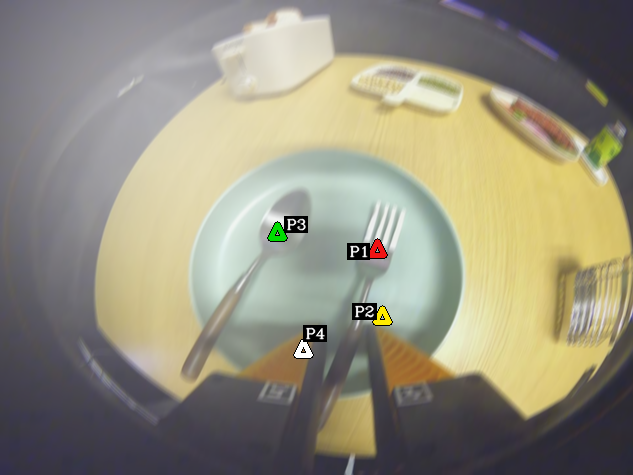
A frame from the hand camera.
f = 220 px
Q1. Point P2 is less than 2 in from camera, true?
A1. No.

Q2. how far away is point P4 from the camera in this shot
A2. Maybe 4.4 in.

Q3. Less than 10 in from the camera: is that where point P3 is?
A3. Yes.

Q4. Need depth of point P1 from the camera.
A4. Roughly 6.1 in.

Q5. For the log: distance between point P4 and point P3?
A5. I'd say 4.0 in.

